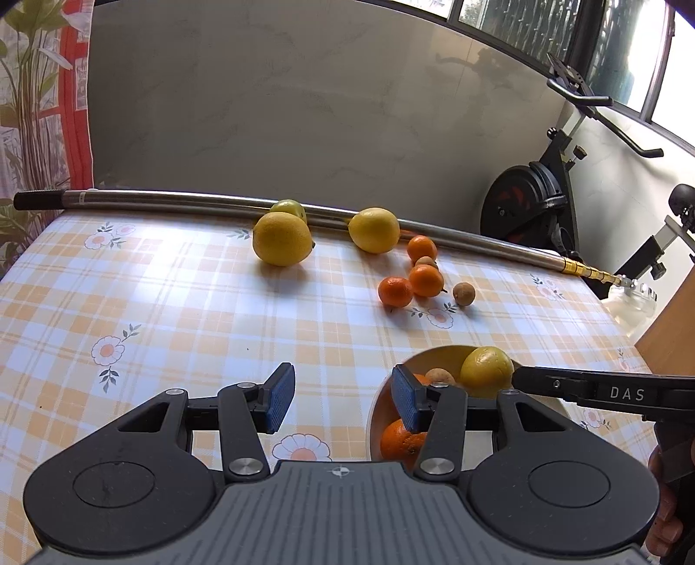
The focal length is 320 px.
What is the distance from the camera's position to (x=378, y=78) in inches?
43.00

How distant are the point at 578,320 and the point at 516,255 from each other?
0.15 meters

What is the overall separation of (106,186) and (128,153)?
0.18m

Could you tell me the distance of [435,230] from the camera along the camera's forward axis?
44.4 cm

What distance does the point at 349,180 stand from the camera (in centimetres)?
139.6

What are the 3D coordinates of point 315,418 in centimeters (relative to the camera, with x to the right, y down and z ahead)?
(-1.9, 9.0, 22.1)

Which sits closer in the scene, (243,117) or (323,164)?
(243,117)

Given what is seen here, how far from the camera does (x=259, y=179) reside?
1.35 meters

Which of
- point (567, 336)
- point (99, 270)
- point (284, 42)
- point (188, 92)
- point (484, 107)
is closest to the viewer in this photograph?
point (99, 270)

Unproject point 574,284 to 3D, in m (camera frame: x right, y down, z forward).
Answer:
(0.427, -0.016, 0.483)

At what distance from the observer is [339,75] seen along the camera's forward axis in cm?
107.7

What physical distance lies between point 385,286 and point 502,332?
15.3 cm

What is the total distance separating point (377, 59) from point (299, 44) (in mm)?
312

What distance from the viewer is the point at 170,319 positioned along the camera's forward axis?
257mm

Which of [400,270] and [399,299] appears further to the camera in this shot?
[400,270]

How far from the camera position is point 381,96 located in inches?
45.14

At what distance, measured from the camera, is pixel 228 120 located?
1.15 meters
